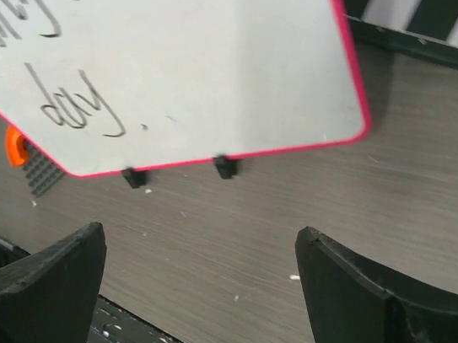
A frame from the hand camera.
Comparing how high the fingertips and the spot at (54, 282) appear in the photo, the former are higher.
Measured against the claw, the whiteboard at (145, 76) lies left.
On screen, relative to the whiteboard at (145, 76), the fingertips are lower.
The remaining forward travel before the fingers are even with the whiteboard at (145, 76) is 21.7 cm.
